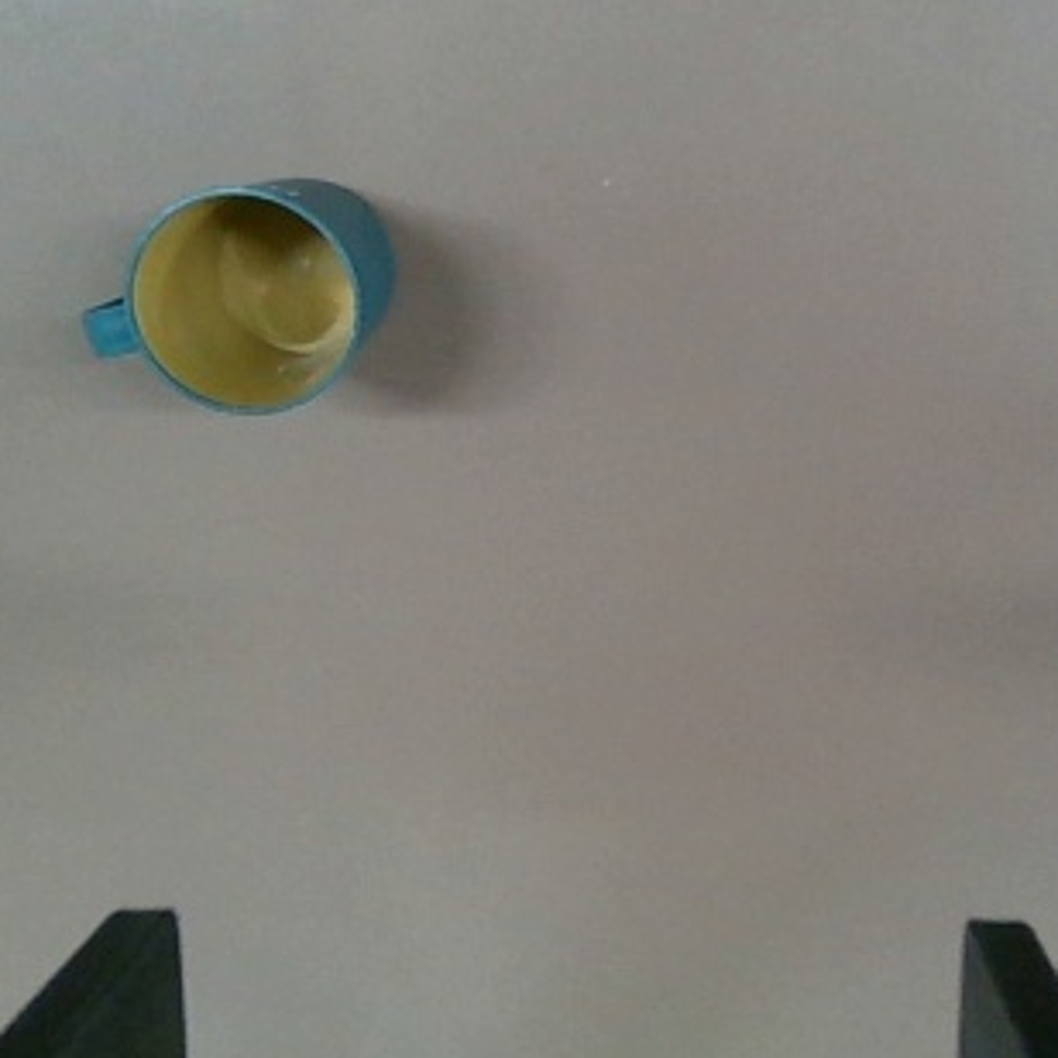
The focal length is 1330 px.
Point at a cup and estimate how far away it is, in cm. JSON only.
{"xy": [262, 286], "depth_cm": 56.0}
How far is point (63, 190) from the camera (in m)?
0.554
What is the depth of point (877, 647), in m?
0.609
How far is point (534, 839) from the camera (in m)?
0.637
